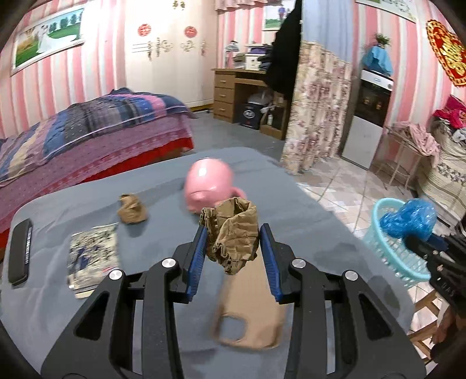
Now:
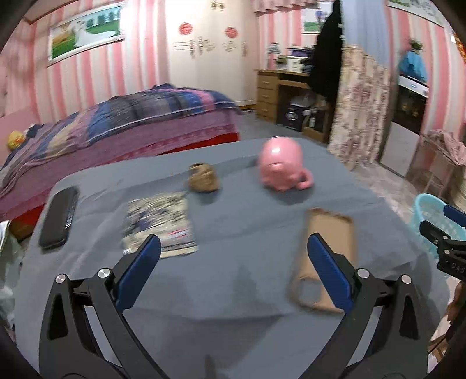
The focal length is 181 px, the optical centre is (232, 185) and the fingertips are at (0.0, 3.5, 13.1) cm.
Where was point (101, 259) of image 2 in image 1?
[55, 295]
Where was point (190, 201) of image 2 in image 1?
[120, 235]
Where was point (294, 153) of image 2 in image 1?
[220, 178]
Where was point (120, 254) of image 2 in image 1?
[67, 289]
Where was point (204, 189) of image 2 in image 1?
[131, 221]
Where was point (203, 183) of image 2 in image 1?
[129, 216]
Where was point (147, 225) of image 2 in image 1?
[86, 263]
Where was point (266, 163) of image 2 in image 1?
[190, 191]
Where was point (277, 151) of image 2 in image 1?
[201, 177]
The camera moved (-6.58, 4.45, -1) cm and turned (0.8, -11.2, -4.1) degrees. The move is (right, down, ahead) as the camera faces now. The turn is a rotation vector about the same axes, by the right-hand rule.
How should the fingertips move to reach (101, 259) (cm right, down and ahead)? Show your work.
Match in image 1: (55, 295)
Lens distortion: too large to triangulate
Depth by eye ≈ 18.0 cm
Right of the camera ≈ -17.7 cm
Down from the camera ≈ 9.9 cm
Offset = (right, down, depth) - fingertips = (-17.7, 9.9, 18.0) - (0.0, 3.5, 13.1) = (-17.7, 6.4, 4.9) cm
Is that point where the fingertips would close? no
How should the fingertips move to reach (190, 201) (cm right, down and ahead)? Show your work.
Match in image 1: (120, 235)
Lens distortion: too large to triangulate
Depth by eye ≈ 27.6 cm
Right of the camera ≈ -6.7 cm
Down from the camera ≈ 2.5 cm
Offset = (right, down, depth) - fingertips = (-6.7, 2.5, 27.6) - (0.0, 3.5, 13.1) = (-6.7, -1.0, 14.5) cm
Is that point where the fingertips would close? no
